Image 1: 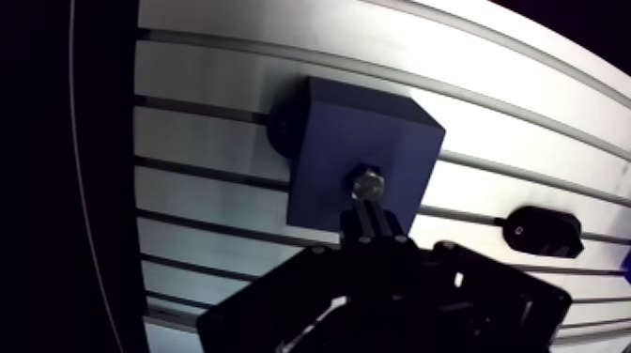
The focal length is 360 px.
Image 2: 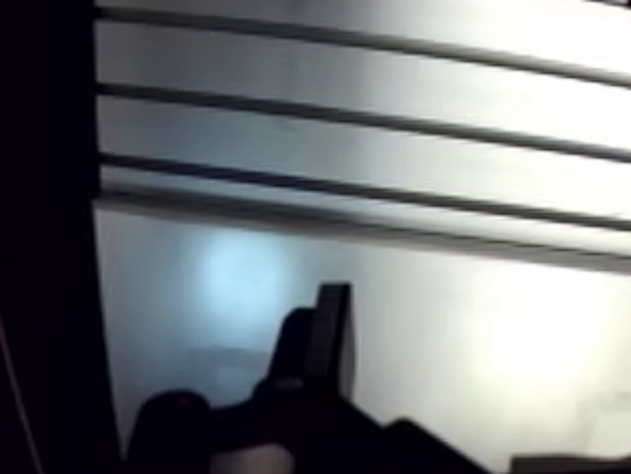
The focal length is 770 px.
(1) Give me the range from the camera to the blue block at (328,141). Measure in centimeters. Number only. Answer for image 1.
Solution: 18.5
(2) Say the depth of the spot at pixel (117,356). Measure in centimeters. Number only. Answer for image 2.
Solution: 57.1
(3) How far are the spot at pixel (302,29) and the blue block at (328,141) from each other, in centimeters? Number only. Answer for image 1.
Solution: 9.0
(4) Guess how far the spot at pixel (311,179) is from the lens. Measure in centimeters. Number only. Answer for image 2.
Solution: 50.0
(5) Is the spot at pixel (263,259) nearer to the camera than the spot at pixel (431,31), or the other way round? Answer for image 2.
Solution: spot at pixel (431,31)
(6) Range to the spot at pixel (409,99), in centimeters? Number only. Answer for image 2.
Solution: 45.9
